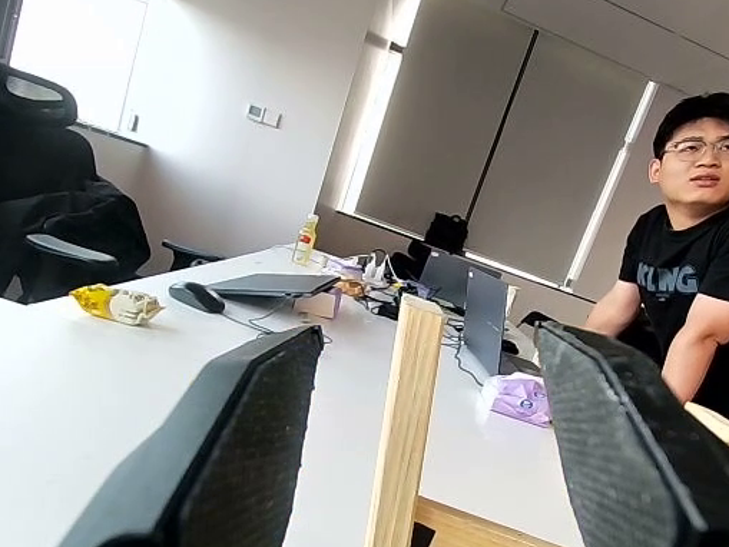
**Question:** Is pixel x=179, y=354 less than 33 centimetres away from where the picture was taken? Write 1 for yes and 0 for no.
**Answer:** 0

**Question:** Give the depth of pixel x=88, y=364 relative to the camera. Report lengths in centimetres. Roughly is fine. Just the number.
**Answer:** 52

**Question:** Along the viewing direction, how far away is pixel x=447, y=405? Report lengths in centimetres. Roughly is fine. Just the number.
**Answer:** 73

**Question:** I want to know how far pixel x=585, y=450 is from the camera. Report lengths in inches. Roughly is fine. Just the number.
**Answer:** 3

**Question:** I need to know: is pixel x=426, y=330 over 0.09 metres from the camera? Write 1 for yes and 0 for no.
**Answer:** 1

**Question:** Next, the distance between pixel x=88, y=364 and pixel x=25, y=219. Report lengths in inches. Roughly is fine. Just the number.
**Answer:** 43

